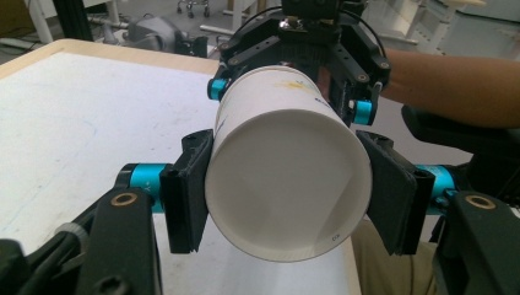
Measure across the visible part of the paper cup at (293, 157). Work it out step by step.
True span ≈ 5.1 cm
Edge pixels: (214, 220), (340, 120)
Span in the image = √((340 − 214)² + (220 − 120)²) = 161 px
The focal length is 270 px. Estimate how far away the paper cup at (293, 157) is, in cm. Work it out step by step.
Depth = focal length × true span / span in the image = 270 × 5.1 / 161 = 8.6 cm
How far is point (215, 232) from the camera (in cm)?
25.0
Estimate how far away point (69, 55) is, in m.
0.505
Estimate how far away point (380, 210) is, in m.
0.084
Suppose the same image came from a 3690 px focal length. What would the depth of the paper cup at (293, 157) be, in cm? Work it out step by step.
Depth = focal length × true span / span in the image = 3690 × 5.1 / 161 = 116.9 cm
